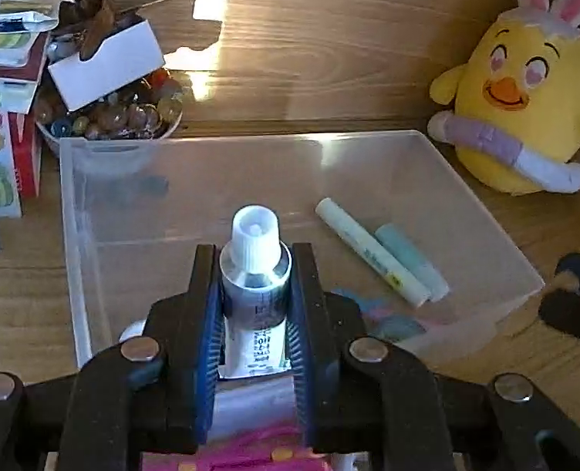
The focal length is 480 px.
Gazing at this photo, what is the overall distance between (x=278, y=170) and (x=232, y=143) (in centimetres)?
4.5

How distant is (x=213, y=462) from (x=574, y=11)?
0.468 m

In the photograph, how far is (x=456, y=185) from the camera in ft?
1.038

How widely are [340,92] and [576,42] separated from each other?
0.784 feet

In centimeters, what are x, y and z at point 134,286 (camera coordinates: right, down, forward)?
(-9.3, 3.3, 27.7)

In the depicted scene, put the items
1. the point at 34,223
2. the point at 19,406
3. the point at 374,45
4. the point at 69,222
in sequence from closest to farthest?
1. the point at 19,406
2. the point at 69,222
3. the point at 34,223
4. the point at 374,45

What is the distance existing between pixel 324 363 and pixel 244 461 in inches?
6.02

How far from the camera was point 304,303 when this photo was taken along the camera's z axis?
3.99 inches

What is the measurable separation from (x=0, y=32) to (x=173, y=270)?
0.574 feet

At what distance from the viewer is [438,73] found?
18.69 inches

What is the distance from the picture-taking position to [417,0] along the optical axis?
1.295 ft

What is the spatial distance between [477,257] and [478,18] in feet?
0.921

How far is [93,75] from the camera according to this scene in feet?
0.871

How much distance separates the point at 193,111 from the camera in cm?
40.1

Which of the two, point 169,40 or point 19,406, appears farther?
point 169,40

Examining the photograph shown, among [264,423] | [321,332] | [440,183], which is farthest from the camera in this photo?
[440,183]

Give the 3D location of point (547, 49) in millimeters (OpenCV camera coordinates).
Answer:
(234, -153, 355)

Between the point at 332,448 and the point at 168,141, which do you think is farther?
the point at 168,141

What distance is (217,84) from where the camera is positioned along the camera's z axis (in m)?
0.390

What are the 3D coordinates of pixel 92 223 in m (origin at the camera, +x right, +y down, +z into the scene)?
(-0.126, -0.004, 0.288)

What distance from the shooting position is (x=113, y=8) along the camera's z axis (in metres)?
0.259

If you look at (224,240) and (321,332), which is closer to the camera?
(321,332)

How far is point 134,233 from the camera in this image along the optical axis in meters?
0.301
